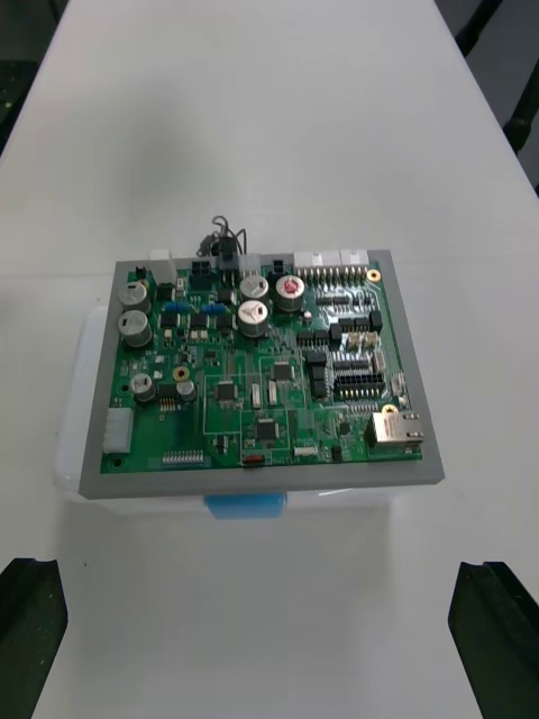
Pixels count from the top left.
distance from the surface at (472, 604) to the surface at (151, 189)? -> around 0.582 meters
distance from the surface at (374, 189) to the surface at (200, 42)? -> around 0.477 meters
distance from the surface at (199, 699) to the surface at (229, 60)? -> around 0.861 meters
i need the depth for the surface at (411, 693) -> around 0.297 meters
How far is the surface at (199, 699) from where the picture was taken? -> around 0.298 meters
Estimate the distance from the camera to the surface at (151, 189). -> around 0.570 meters
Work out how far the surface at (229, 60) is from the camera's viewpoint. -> around 0.739 meters
